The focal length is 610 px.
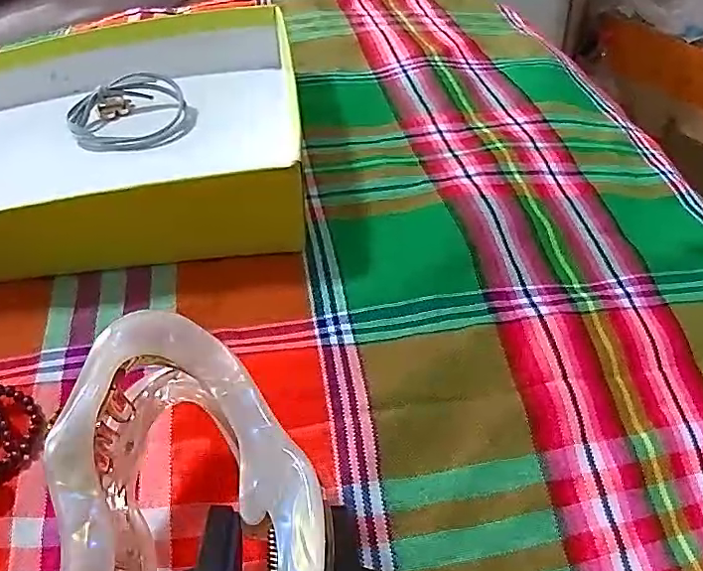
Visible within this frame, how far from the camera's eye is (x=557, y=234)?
0.688 feet

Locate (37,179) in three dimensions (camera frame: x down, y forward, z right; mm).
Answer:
(-48, 229, -129)

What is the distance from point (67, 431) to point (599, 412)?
0.445ft

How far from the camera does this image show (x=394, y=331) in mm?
177

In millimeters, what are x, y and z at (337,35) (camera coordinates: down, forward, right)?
(-144, 331, -5)

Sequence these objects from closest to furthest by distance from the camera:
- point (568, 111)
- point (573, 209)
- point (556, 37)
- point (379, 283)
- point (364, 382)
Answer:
point (364, 382) → point (379, 283) → point (573, 209) → point (568, 111) → point (556, 37)

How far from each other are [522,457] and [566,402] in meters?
0.023

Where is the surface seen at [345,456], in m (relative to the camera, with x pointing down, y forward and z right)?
(0.042, 0.148, -0.001)

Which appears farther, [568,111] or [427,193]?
[568,111]

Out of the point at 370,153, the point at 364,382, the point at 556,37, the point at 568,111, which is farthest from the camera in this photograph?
the point at 556,37

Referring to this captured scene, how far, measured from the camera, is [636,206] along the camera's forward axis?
0.226m

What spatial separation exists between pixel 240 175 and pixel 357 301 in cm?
5.1

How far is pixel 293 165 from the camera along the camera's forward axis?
0.174 m

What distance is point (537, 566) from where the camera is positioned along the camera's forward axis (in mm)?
129

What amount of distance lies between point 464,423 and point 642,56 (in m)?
1.004

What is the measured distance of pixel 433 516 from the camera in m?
0.138

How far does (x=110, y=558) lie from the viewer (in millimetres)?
88

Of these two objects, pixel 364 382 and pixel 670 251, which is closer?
pixel 364 382

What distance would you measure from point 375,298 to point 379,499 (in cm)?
6.6

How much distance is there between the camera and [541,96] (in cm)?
28.0

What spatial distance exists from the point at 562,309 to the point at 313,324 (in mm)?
78

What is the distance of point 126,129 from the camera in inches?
9.95

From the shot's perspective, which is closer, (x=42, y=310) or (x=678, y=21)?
(x=42, y=310)
